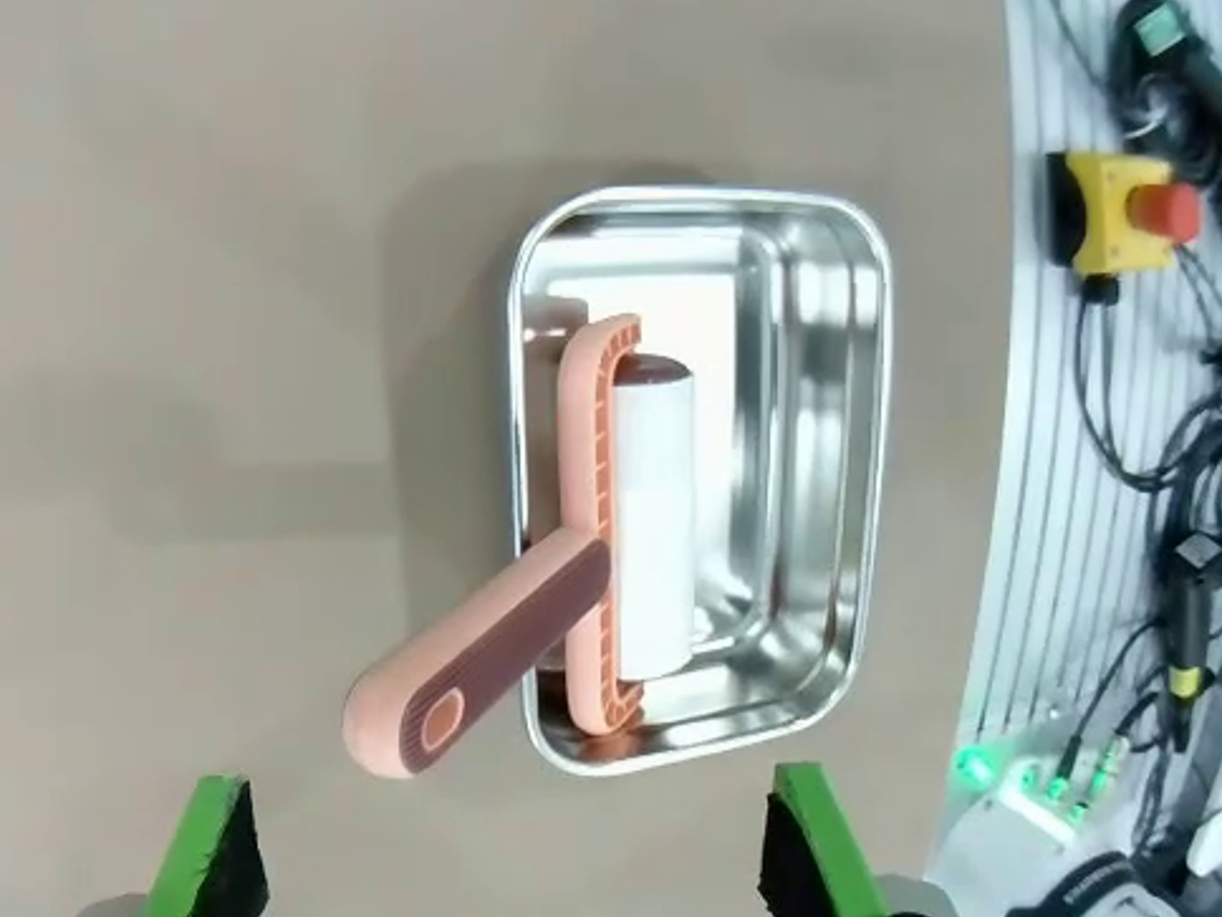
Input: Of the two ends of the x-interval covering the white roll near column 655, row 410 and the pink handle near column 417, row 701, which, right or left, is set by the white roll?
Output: right
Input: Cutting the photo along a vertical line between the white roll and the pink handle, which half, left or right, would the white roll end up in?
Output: right
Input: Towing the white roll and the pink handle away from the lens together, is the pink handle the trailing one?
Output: yes
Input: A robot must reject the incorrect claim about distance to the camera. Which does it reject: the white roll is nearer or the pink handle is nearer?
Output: the white roll is nearer
